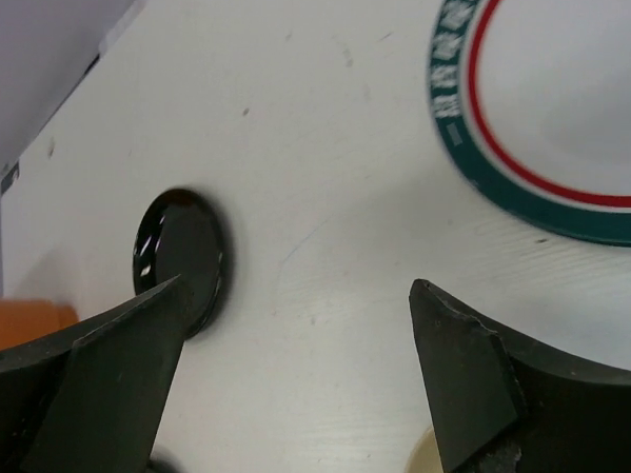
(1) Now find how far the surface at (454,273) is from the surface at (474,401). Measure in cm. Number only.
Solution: 16.4
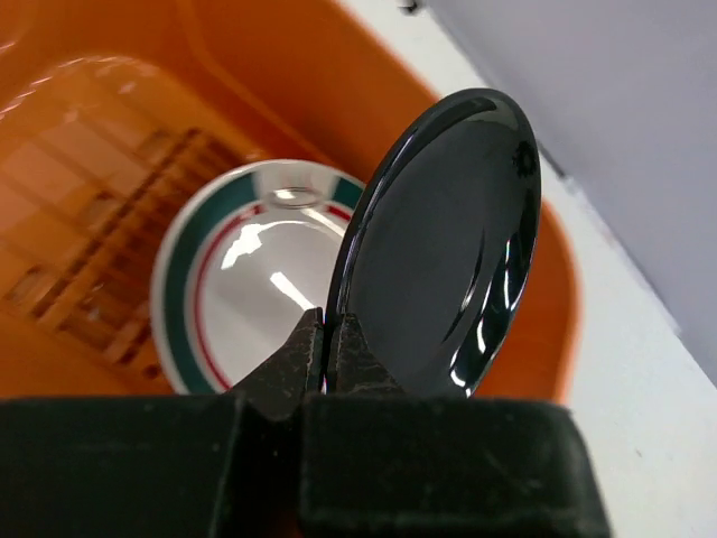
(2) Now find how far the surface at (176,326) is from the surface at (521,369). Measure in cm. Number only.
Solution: 21.8
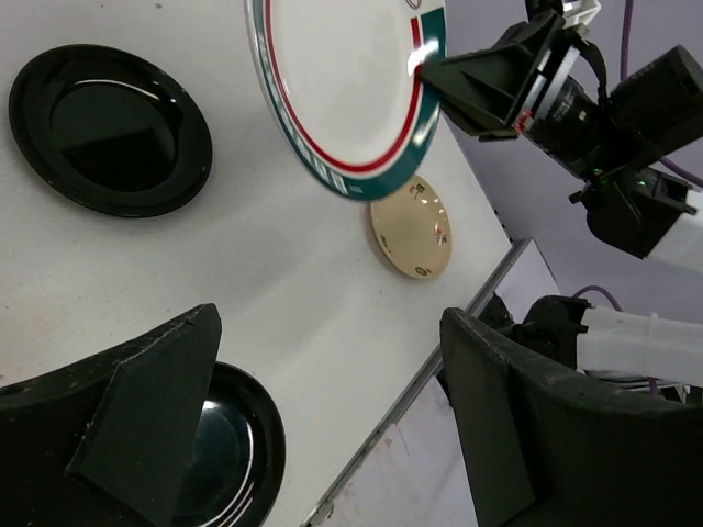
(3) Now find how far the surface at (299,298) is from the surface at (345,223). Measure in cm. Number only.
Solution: 11.6
